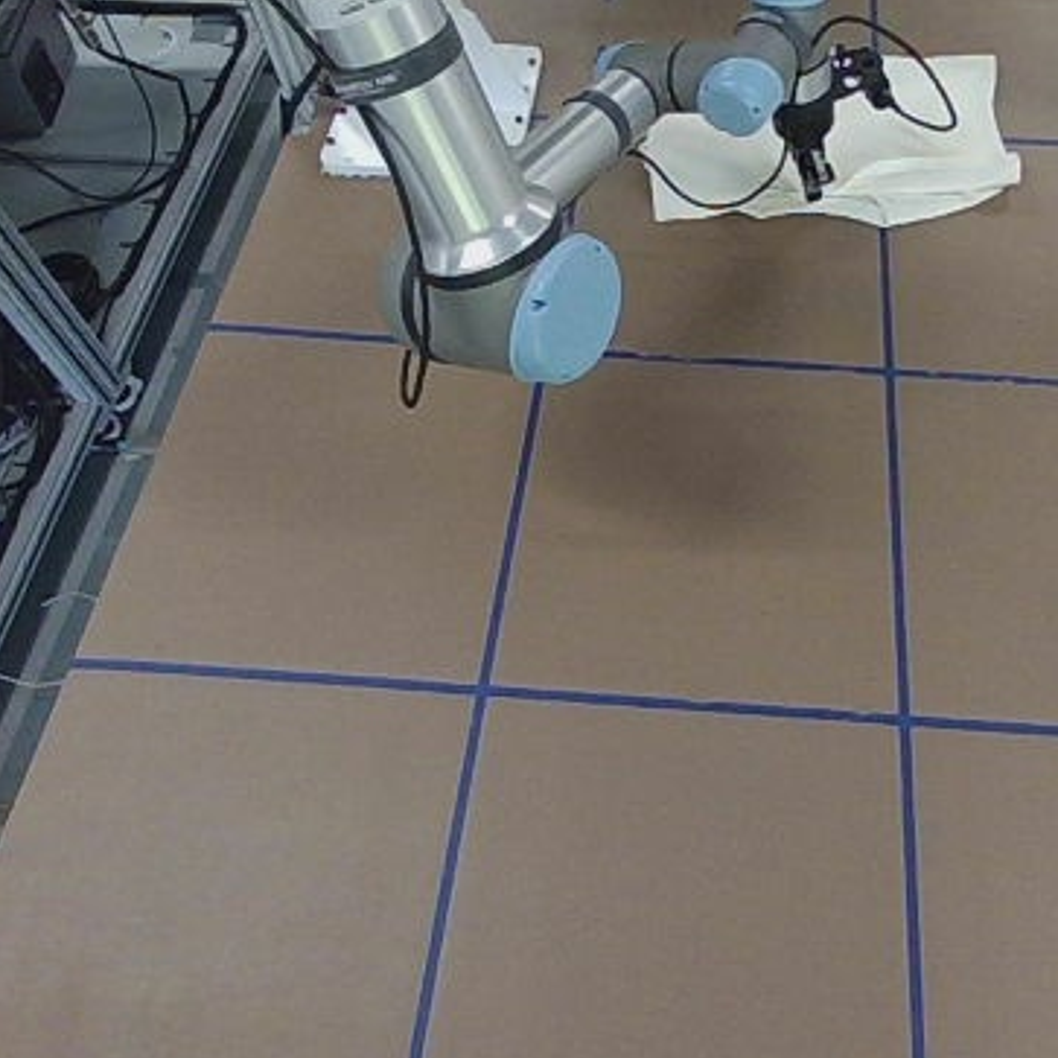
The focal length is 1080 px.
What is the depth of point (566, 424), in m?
1.19
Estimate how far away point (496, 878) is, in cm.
92.7
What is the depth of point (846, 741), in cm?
99.3
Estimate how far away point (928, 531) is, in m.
1.12
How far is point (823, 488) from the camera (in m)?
1.15
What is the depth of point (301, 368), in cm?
123.6
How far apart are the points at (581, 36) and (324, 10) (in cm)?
96.6
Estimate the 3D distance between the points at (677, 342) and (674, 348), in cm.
1.0
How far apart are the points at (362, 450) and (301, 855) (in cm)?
41.5
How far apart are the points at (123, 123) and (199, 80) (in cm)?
21.0
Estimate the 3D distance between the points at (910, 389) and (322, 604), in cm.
67.1
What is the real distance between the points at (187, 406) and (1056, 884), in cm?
100.2
